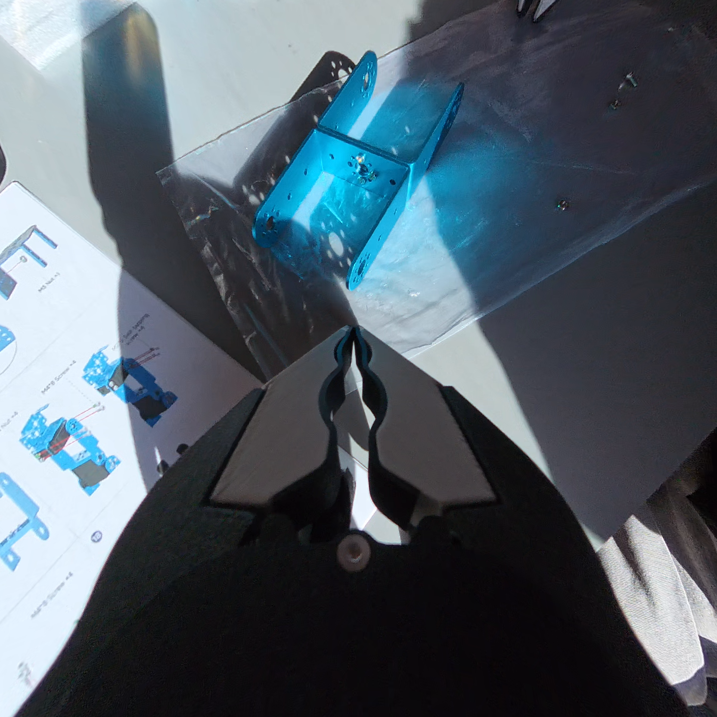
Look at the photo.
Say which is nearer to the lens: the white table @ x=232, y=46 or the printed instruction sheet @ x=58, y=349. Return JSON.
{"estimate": "printed instruction sheet"}
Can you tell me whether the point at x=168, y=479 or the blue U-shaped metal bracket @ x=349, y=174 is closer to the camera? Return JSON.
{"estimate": "point at x=168, y=479"}
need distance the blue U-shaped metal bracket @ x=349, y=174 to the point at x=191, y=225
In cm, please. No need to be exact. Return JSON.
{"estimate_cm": 10}
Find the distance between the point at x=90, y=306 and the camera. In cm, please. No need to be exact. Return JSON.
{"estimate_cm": 17}
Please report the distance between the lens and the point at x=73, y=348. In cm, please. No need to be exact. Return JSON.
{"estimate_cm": 16}
